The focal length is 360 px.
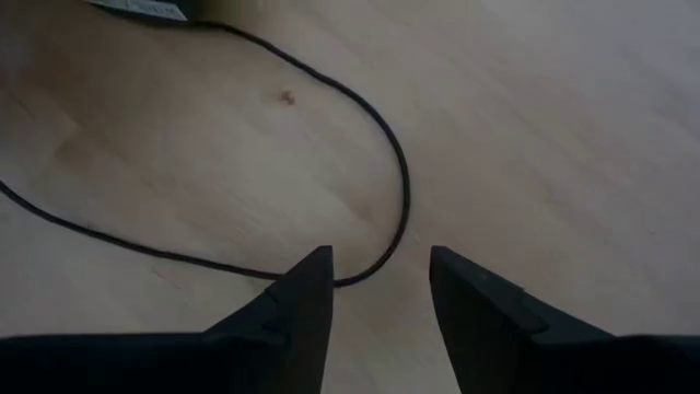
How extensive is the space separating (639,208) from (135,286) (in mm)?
177

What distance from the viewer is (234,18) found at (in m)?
0.13

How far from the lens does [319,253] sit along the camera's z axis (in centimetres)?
9.6

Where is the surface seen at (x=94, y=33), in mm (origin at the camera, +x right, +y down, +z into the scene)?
(-102, -65, 139)

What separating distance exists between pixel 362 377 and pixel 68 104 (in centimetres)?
15.2

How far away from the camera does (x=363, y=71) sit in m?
0.13

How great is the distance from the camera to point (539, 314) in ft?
0.21

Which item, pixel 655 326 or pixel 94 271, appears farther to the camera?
pixel 94 271

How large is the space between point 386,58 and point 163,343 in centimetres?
11.6

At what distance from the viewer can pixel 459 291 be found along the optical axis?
3.25 inches

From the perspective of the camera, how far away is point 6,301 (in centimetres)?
13.5

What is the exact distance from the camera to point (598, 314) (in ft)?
0.37

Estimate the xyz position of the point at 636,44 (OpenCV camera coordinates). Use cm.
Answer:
(9.5, -5.1, 11.8)

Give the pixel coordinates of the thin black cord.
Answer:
[406, 188]

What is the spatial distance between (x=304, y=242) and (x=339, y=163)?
0.099ft

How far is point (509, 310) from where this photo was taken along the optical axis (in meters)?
0.07
